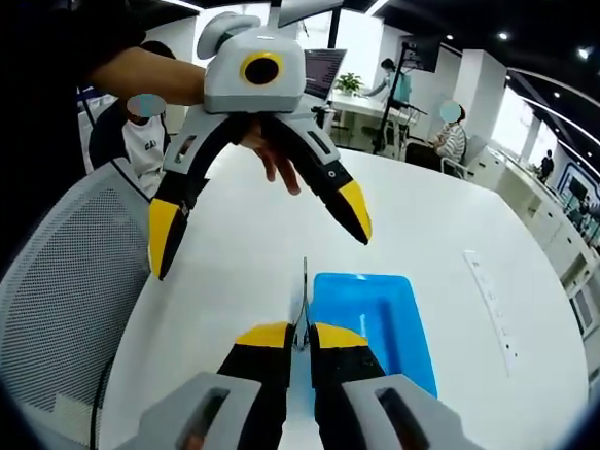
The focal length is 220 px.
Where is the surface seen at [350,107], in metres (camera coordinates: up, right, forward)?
(1.128, 0.479, 1.831)

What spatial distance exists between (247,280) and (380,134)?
196.3 cm

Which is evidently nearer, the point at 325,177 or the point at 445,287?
the point at 325,177

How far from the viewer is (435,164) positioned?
1769mm

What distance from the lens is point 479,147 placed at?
1525 millimetres

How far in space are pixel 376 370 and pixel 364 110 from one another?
7.083 feet

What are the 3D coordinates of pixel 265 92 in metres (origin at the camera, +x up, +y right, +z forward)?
(0.096, -0.026, 0.135)

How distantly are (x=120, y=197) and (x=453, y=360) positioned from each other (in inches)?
20.75

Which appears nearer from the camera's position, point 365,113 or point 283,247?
point 283,247

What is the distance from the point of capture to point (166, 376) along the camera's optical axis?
160 millimetres

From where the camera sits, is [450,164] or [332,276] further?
[450,164]

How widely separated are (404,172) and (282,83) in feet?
2.06

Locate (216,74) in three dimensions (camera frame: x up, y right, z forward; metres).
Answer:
(0.102, -0.057, 0.114)

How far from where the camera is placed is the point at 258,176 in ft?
1.62

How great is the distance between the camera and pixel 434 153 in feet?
5.83

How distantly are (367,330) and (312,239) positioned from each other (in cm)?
17.1

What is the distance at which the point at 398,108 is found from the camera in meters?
1.73

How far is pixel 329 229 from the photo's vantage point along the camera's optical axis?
38.3 centimetres

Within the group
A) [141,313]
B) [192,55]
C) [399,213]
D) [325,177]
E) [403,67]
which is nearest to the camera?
[325,177]

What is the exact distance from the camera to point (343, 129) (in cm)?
304.0

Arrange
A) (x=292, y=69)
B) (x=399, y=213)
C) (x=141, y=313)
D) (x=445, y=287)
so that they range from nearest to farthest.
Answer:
(x=292, y=69), (x=141, y=313), (x=445, y=287), (x=399, y=213)

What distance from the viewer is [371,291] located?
0.848 feet

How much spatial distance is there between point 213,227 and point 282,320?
0.20 m
